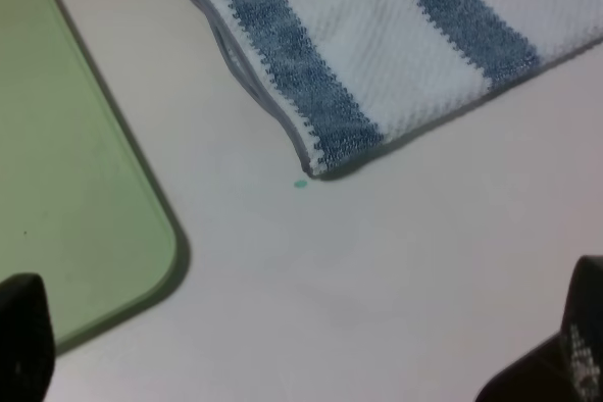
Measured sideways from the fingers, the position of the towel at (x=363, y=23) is 6.1 cm to the right.
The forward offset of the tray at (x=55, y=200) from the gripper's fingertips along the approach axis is 28.0 cm.
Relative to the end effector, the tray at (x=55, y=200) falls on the left.
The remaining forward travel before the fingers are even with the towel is 37.1 cm.
